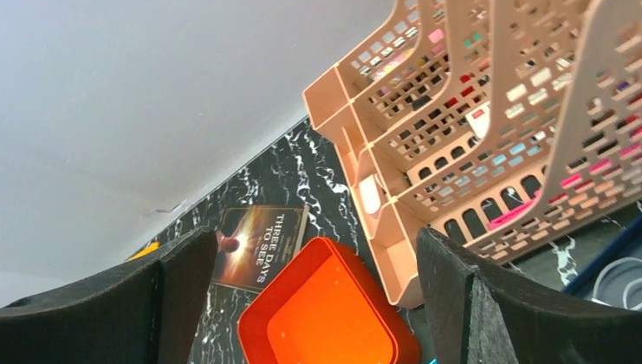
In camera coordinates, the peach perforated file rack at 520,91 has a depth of 12.4 in.
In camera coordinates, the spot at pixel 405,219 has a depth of 15.3 in.
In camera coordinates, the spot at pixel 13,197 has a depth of 28.8 in.
